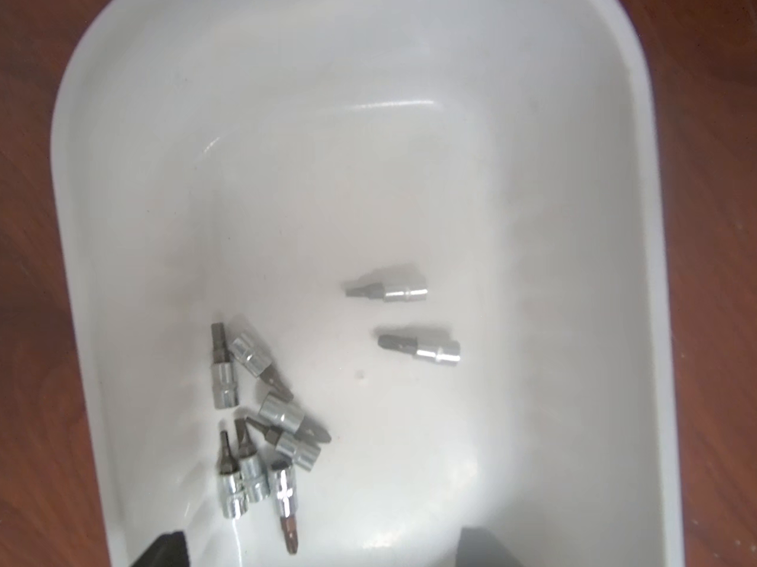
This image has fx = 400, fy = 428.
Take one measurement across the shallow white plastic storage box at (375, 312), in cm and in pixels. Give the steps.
Real span: about 18.6 cm
Edge pixels: (76, 331), (666, 294)
Apparent span = sqrt((666 - 76)^2 + (331 - 294)^2) = 591 px
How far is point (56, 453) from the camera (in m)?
0.185
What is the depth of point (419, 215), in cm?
17.4
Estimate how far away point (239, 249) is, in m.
0.175
